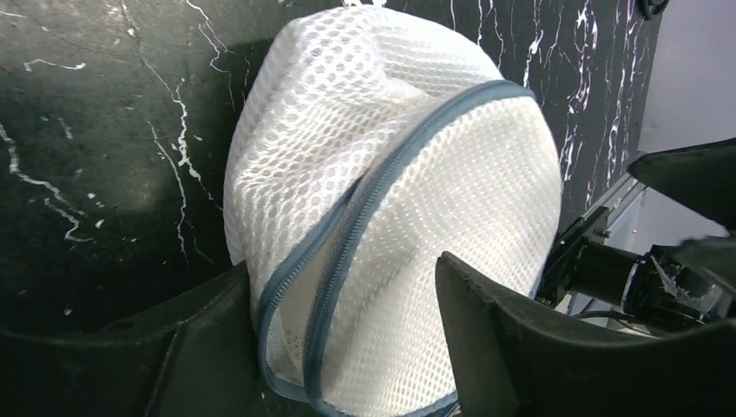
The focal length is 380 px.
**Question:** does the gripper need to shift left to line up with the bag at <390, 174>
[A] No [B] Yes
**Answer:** [A] No

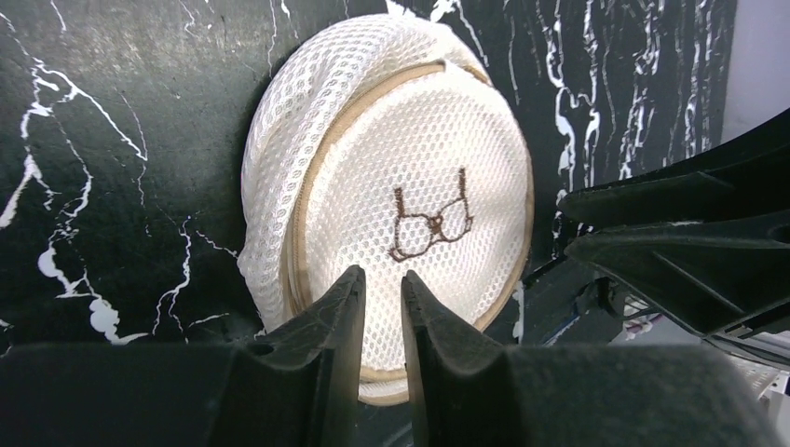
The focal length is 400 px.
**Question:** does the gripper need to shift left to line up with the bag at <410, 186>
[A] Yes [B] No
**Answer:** [B] No

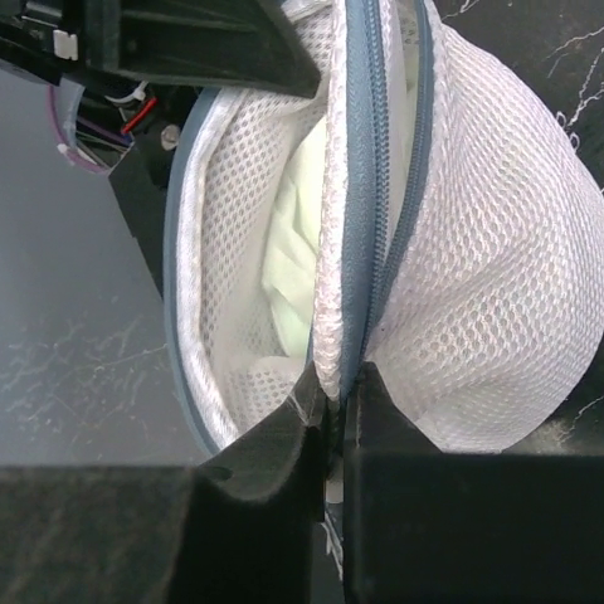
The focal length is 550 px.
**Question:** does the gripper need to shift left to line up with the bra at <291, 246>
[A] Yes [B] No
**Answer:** [A] Yes

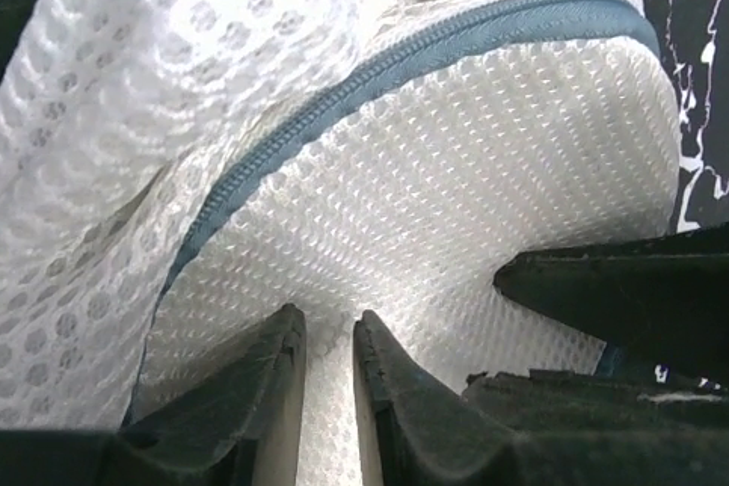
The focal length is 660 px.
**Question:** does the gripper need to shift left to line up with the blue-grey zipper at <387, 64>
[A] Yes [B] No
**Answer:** [B] No

